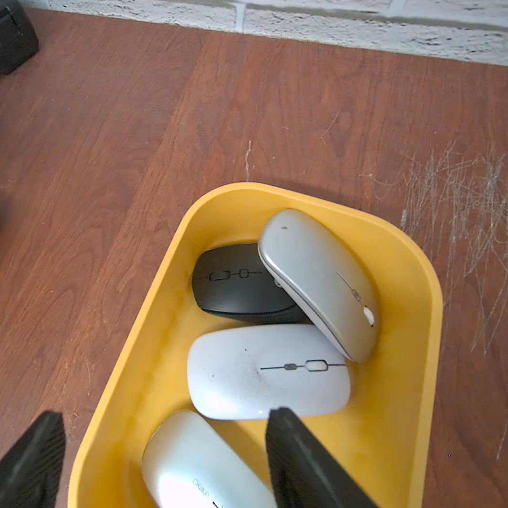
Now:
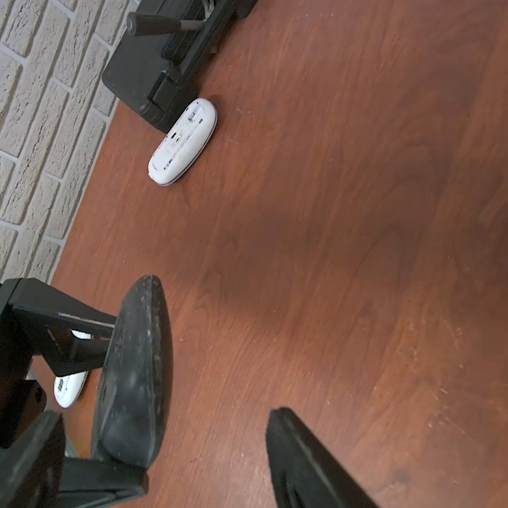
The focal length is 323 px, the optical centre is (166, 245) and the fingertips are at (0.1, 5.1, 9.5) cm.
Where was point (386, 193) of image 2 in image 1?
[72, 259]
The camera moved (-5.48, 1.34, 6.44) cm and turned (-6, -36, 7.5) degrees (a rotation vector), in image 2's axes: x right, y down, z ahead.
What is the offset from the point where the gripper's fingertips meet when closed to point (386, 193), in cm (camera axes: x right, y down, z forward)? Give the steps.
Match in image 1: (72, 259)
Lens distortion: small
Corrected for the turn = (72, 259) rotated by (6, 36, -7.5) degrees = (282, 222)
Parallax in x = 282 − 386 = -104 px
Pixels from centre = 282 − 166 = 116 px
Depth = (focal length × move right − pixels from centre × move ahead) ÷ parallax = (323 × (-5.48) − 116 × 6.44) ÷ (-104) = (-1770.04 − 747.04) ÷ (-104) = -2517.08 ÷ (-104) = 24.2 cm
Right of the camera ≈ 16.5 cm
Down from the camera ≈ -3.7 cm
Offset = (right, down, depth) − fingertips = (16.5, -3.7, 24.2) − (0.1, 5.1, 9.5) = (16.4, -8.8, 14.7) cm
Would the fingertips close on that exact spot? no
